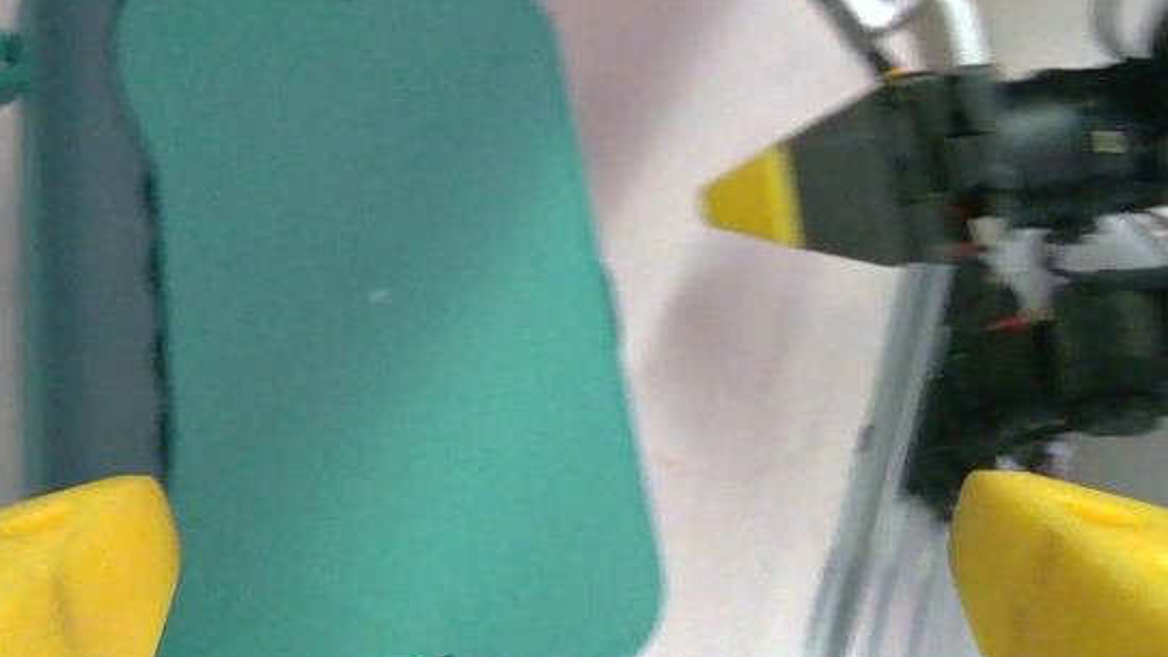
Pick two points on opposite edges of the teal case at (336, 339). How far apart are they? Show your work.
True size ~ 12.6 cm
Opposite edges: (153, 355), (612, 316)
Size in the image = sqrt((612 - 153)**2 + (355 - 316)**2) = 461 px
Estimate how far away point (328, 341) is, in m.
0.21
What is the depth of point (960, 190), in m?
0.27
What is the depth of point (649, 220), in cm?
47.9
